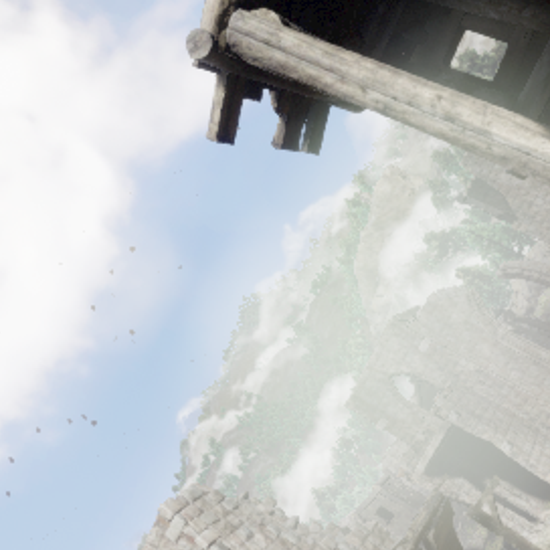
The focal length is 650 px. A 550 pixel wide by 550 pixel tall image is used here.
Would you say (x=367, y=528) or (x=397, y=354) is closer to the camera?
(x=367, y=528)

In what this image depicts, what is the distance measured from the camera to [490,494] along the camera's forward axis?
63.7 ft

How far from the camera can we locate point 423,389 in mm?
49093

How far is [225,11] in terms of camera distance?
669cm

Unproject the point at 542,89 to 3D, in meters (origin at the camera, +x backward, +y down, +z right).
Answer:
(-9.66, -2.55, 3.62)

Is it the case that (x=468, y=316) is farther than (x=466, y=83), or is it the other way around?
(x=468, y=316)

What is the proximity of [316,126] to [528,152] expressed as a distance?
5217mm

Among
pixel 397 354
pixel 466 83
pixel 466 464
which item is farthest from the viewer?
pixel 397 354

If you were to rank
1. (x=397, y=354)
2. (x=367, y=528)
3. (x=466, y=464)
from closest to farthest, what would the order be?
(x=367, y=528)
(x=466, y=464)
(x=397, y=354)

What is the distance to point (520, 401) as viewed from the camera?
115 feet

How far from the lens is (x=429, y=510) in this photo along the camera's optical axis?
1714cm

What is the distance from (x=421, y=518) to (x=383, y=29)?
11.5m

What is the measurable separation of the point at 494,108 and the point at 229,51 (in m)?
2.71

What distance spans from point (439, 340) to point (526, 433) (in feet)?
20.9

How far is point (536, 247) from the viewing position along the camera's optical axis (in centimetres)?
8329

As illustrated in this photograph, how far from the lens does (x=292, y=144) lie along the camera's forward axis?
31.5 ft

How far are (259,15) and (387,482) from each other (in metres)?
41.1

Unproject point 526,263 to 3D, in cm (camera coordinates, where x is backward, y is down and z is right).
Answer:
(-3495, -50, 1244)

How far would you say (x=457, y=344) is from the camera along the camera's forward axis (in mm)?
36631

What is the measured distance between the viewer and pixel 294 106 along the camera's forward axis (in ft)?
30.8

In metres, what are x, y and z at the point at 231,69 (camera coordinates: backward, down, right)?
(-7.21, -2.26, -0.53)

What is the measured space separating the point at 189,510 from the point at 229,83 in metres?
11.7
